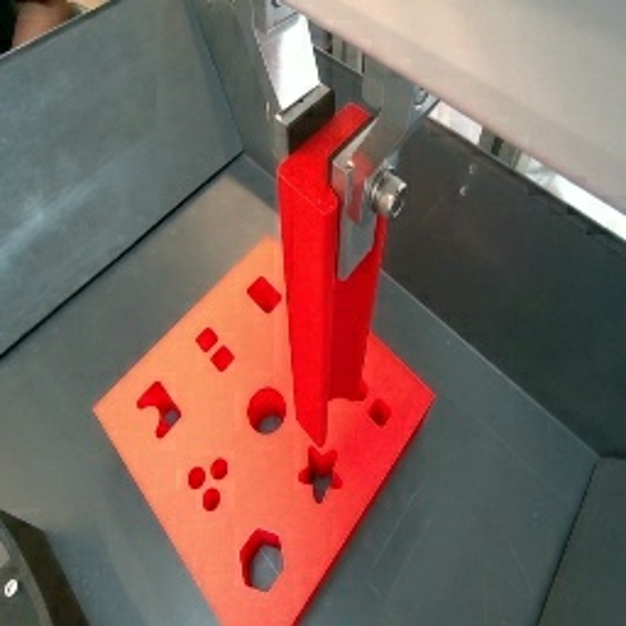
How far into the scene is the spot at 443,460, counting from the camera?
37.8 cm
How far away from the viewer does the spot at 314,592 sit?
30.1 cm
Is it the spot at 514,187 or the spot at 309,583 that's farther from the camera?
the spot at 514,187
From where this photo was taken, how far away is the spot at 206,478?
32.5 cm
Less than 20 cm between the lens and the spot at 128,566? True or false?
false
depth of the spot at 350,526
30.6 cm
